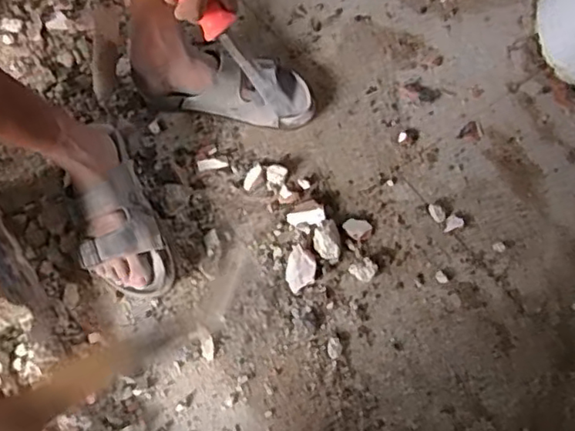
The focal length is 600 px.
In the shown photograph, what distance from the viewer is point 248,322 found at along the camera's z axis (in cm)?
77.9

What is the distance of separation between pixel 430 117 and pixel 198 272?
403mm

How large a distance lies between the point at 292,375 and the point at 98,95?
18.94 inches

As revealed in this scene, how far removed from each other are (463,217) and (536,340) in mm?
182

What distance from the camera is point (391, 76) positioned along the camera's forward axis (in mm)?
919

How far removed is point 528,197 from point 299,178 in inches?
12.34

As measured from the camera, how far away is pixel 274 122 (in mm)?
864

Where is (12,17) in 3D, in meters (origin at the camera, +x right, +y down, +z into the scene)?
(-0.448, -0.324, 0.981)

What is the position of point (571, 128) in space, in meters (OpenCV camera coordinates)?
(0.405, -0.125, 0.859)

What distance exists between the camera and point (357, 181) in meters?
0.851

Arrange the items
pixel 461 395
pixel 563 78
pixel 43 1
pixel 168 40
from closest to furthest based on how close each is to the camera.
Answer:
1. pixel 461 395
2. pixel 168 40
3. pixel 563 78
4. pixel 43 1

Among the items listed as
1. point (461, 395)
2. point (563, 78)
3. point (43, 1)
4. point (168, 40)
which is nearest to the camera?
point (461, 395)

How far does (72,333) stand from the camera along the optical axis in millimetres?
770

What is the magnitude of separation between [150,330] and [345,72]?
47.8cm

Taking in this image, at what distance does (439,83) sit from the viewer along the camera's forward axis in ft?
2.968

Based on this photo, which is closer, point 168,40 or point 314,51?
point 168,40

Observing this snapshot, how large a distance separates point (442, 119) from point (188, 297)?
44.2cm

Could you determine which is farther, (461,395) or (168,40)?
(168,40)

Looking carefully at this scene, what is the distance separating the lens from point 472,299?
2.532 ft

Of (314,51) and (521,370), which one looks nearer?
(521,370)

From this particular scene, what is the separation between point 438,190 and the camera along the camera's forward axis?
2.744 ft

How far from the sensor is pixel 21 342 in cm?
73.2

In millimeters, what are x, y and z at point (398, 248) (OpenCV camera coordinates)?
(148, 45, 804)
